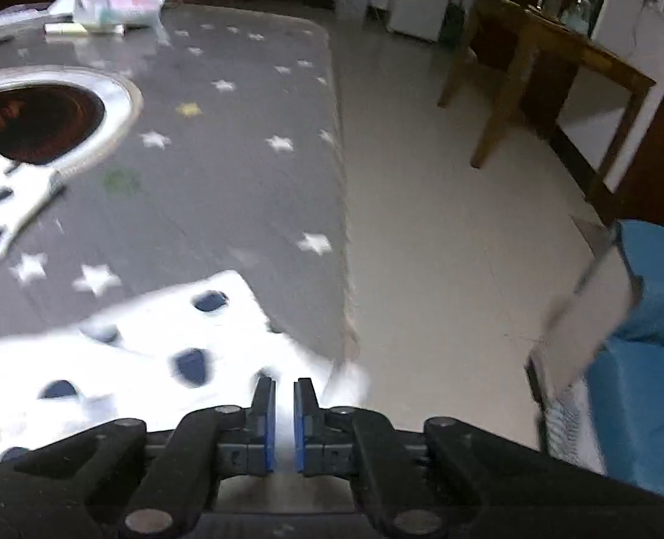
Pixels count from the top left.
**Question:** hey which is further back, the surface at (207,294) or the surface at (257,426)
**Answer:** The surface at (207,294)

**Question:** depth of the surface at (596,51) relative to the surface at (237,453), how much more
Answer in cm. A rough figure will do.
**Answer:** Around 154 cm

**Question:** How far does the surface at (196,95) lie from the point of view of this shot? Answer in cm. A rough figure will do.
**Answer:** Around 45 cm

**Question:** How far away from the viewer does the surface at (202,390) sit? Answer in cm. A rough figure will do.
**Answer:** Around 19 cm

**Question:** depth of the surface at (555,231)
Answer in cm. A rough figure will do.
**Answer:** Around 187 cm

**Question:** Measure how far the surface at (596,51) and the surface at (207,294) are from each other. Answer in cm. A rough figure will do.
**Answer:** Around 213 cm

**Question:** How far is the surface at (555,231) from the surface at (196,95)? Answer in cm. A rough figure will do.
**Answer:** Around 182 cm

**Question:** Please estimate how far the surface at (257,426) lies from the surface at (202,390). Answer in cm. A rough figure will do.
**Answer:** Around 10 cm

